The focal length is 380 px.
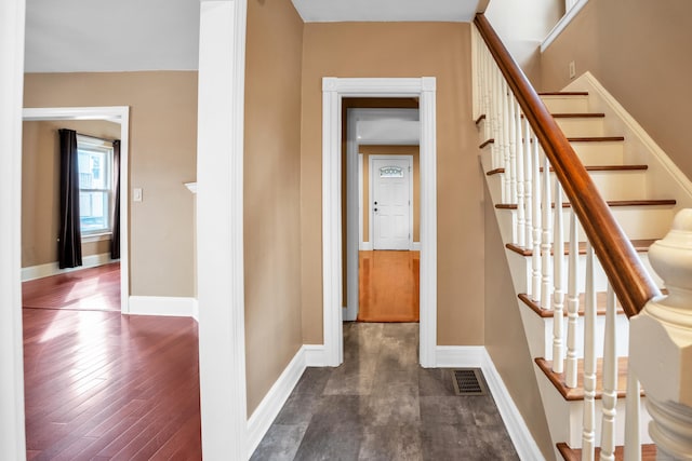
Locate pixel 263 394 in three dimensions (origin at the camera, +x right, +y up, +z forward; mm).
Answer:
(-430, -855, 1950)

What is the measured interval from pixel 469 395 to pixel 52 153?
254 inches

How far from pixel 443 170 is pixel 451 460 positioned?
180 centimetres

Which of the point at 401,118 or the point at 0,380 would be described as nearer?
the point at 0,380

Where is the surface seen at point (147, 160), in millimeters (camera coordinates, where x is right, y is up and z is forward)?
(-2052, 727, 3879)

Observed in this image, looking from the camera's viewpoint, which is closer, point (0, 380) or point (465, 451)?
point (0, 380)

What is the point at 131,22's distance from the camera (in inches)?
112

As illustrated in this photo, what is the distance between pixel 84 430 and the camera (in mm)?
1933

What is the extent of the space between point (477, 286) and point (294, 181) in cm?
151

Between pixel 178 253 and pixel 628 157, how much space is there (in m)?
3.84

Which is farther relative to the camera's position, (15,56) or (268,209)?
(268,209)

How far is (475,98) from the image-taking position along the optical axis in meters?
2.66

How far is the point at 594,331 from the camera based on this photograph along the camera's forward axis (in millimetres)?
1012

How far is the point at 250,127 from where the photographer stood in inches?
70.4

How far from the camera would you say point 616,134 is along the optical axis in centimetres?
227

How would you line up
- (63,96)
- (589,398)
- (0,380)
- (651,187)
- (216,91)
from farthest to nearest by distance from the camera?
(63,96), (651,187), (216,91), (589,398), (0,380)

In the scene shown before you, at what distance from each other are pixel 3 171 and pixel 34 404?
2.18 meters

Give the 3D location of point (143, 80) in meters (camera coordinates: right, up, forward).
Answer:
(-2.08, 1.54, 3.84)

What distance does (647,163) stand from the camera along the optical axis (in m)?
2.04

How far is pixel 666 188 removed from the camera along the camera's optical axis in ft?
6.32

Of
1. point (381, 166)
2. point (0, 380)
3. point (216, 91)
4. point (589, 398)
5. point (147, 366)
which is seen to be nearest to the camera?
point (0, 380)

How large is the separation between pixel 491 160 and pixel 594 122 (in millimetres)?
760

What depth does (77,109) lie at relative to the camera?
3914 mm
